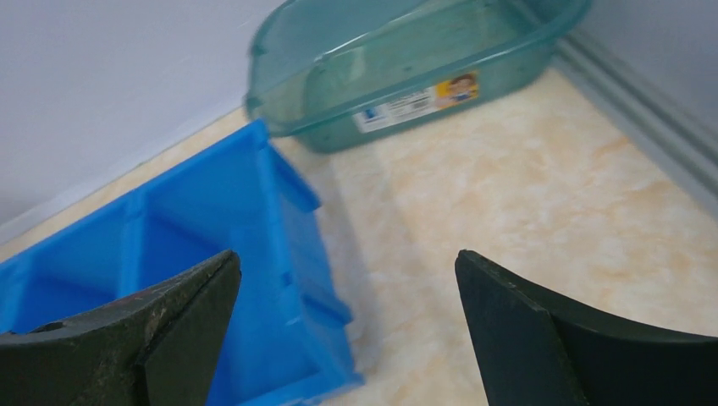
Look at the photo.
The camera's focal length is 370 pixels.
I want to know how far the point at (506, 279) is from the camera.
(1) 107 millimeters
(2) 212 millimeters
(1)
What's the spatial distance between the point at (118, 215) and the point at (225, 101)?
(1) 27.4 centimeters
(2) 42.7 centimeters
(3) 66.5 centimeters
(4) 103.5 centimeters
(1)
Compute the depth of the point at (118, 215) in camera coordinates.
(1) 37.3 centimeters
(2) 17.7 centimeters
(1)
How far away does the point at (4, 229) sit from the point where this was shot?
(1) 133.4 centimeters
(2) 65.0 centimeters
(2)
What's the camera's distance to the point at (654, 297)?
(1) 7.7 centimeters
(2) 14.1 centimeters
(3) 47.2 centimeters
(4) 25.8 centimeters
(4)
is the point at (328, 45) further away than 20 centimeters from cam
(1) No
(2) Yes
(2)
